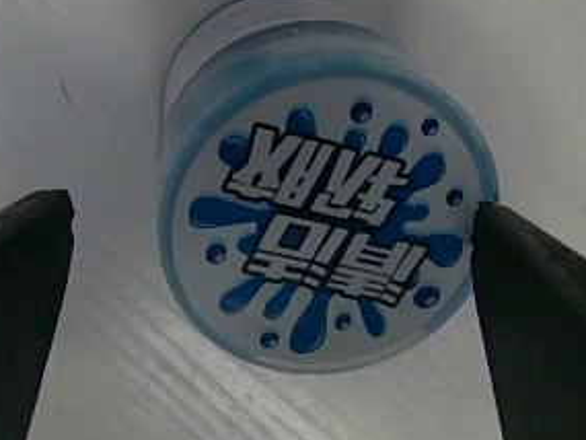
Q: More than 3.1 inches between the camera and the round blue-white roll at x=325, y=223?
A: yes
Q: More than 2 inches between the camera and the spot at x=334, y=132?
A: yes
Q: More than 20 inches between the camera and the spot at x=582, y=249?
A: no
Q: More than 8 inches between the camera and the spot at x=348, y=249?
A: no
